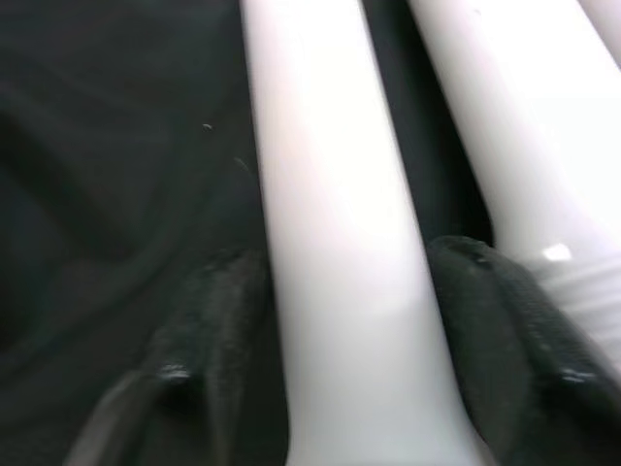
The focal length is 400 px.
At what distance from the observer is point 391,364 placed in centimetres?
7.9

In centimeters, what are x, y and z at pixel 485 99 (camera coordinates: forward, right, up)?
(9.8, 4.2, 3.2)

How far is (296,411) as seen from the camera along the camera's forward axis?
85mm

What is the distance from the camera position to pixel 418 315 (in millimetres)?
83

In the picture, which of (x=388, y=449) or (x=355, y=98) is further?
(x=355, y=98)

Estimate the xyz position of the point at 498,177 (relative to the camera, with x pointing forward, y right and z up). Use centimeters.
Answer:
(9.3, 4.2, 1.2)

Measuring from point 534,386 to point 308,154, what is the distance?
2.58 inches

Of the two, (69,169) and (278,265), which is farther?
(69,169)

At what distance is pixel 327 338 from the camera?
0.083 meters

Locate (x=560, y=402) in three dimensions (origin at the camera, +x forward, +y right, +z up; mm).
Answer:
(55, 34, -24)

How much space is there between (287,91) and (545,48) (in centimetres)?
6.4

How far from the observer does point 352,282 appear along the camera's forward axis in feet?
0.278

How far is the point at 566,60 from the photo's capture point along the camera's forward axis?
3.69 inches

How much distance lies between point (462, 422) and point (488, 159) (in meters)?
0.059

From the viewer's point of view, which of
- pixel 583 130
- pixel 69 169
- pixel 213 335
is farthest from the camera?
pixel 69 169

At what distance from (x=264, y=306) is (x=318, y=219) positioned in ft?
0.078

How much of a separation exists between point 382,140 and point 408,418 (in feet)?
0.209

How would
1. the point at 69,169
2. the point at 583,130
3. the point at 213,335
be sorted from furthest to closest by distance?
the point at 69,169, the point at 583,130, the point at 213,335

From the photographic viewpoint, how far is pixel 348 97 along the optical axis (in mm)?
102

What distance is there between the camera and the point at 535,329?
2.39 inches

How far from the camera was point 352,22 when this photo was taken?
11.2cm

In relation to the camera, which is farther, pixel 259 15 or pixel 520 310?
pixel 259 15
